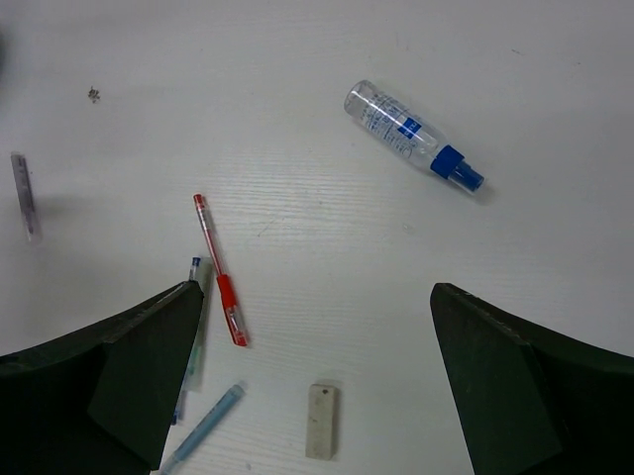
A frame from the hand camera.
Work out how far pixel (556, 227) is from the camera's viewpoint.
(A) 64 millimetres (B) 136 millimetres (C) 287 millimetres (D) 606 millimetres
(C)
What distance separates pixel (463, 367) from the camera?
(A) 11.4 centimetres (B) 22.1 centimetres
(A)
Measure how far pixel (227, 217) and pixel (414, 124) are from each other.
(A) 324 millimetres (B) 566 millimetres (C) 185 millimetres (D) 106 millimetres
(C)
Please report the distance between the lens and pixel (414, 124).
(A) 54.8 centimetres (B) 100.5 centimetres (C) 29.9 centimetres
(C)
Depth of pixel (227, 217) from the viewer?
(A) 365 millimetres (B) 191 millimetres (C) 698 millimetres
(A)
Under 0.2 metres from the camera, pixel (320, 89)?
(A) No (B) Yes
(A)
